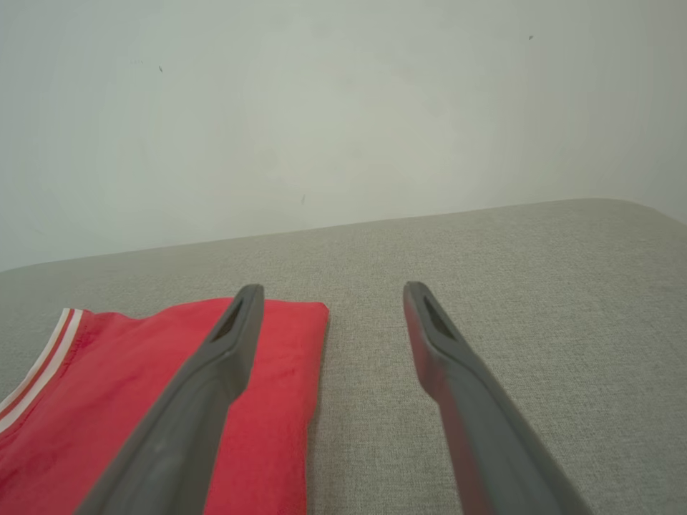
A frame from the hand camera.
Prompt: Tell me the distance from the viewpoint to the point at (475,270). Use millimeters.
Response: Approx. 320 millimeters

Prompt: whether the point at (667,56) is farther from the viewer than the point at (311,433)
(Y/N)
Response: Y

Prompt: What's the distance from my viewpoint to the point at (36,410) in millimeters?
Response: Approx. 213 millimeters

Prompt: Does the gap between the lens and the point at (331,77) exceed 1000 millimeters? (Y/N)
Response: N

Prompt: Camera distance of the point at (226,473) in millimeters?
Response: Approx. 170 millimeters

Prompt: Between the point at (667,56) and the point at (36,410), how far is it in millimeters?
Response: Approx. 841 millimeters

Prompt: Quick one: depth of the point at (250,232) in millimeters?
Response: Approx. 686 millimeters

